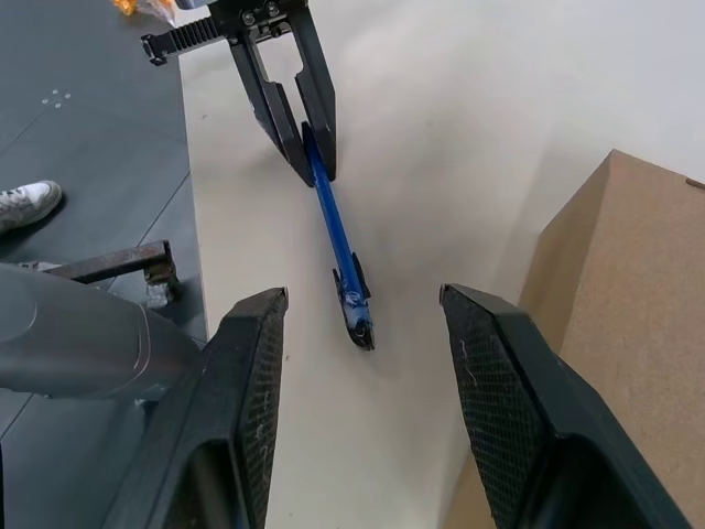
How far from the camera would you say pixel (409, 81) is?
0.255 m
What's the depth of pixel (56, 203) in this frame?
1.016 m
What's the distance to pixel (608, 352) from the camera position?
0.122 m
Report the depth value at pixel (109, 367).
0.370 m
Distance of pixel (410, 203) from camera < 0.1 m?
No
